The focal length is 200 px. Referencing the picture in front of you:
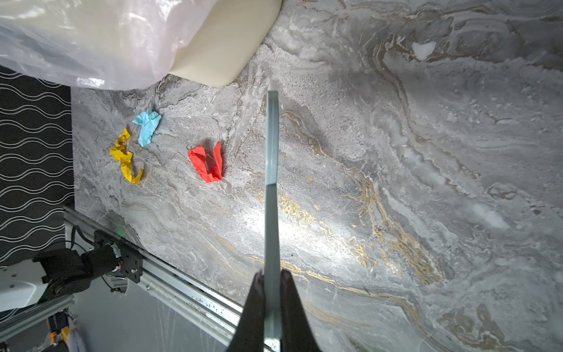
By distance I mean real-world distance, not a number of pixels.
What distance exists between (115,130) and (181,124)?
0.737 ft

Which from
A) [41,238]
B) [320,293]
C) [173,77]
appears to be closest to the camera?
[320,293]

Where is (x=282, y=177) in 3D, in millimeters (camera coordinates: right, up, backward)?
(17, -9, -301)

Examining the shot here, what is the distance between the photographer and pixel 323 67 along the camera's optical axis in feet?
0.860

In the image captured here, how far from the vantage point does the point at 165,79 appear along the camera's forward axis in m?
0.392

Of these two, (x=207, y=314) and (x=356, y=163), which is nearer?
(x=356, y=163)

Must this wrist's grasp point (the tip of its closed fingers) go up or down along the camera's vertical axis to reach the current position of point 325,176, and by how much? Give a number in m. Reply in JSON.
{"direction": "up", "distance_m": 0.044}

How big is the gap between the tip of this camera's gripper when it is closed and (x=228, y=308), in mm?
346

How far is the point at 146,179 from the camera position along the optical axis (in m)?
0.444

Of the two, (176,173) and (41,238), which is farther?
(41,238)

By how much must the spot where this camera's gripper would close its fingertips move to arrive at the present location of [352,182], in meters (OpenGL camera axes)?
(0.108, 0.037, -0.164)

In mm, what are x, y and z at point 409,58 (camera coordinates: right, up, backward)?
(156, 119, -222)

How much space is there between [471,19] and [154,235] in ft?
1.962

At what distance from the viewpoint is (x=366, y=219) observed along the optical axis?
25.5cm

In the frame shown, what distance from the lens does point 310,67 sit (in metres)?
0.269

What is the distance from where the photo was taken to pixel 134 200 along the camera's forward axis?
1.548 ft

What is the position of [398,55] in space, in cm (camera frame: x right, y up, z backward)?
(14.7, 12.4, -22.6)

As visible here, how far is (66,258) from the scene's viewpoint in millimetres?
412

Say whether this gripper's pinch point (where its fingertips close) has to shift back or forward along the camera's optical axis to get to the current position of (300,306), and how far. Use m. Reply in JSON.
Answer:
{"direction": "back", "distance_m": 0.023}

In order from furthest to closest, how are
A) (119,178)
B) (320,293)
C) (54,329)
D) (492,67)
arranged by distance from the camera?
(54,329)
(119,178)
(320,293)
(492,67)

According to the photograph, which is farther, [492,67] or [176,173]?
[176,173]

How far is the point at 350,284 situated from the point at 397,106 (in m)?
0.224

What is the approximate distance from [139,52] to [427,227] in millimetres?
331

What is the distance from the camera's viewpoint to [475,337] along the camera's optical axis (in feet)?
0.713

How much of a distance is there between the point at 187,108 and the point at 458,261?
1.464 feet

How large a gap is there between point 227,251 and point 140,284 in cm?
29.0

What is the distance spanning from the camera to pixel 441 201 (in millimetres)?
220
